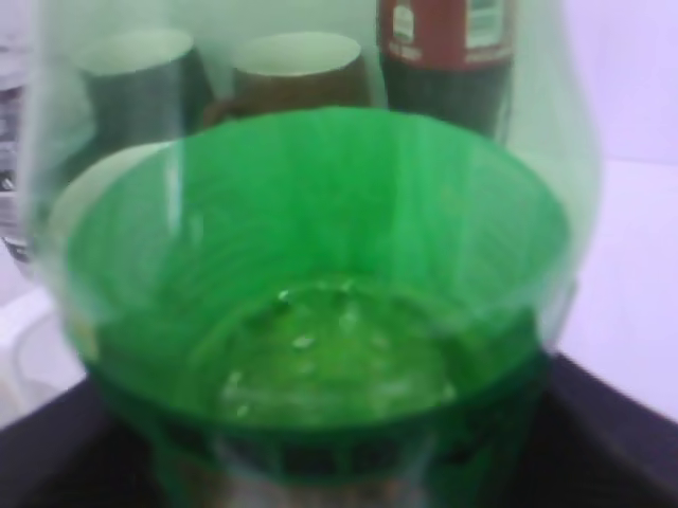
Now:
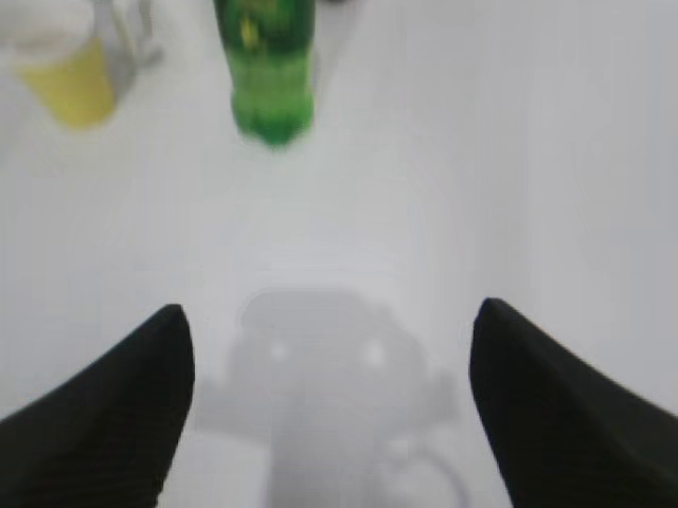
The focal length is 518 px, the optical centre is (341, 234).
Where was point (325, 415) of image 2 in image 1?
out of view
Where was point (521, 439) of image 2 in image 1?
on the gripper
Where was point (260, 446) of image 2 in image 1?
out of view
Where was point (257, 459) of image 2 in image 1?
out of view
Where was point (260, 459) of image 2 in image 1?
out of view
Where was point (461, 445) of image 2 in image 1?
out of view
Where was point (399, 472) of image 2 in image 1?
out of view
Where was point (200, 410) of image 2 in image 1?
out of view
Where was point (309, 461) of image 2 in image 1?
out of view
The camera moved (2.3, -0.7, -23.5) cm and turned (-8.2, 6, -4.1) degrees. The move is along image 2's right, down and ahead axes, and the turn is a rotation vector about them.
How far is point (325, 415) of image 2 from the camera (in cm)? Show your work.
Match in image 1: out of view, so can't triangulate
Depth by eye ≈ 33.0 cm
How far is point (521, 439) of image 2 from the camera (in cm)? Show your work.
Match in image 1: it moves with the camera, so can't triangulate
Depth by eye ≈ 9.3 cm
